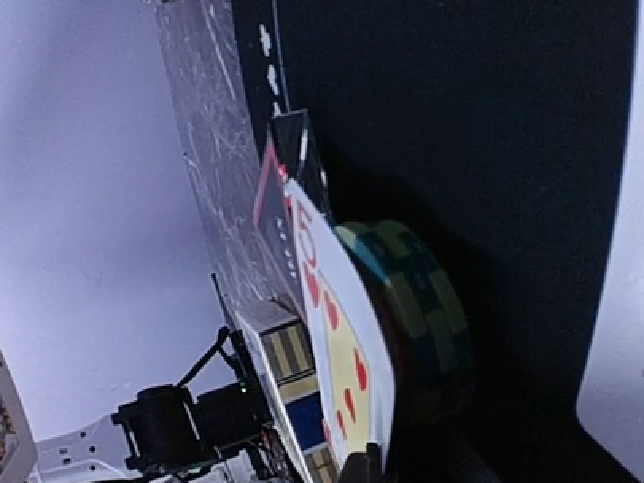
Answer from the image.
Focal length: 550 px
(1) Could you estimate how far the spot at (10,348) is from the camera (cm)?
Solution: 66.2 centimetres
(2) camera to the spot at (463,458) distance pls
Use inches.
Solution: 4.1 inches
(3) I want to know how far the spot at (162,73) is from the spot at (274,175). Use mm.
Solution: 519 millimetres
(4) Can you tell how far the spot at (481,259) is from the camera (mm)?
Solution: 74 millimetres
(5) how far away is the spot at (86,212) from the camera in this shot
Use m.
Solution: 0.629 metres
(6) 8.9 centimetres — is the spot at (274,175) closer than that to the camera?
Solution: no
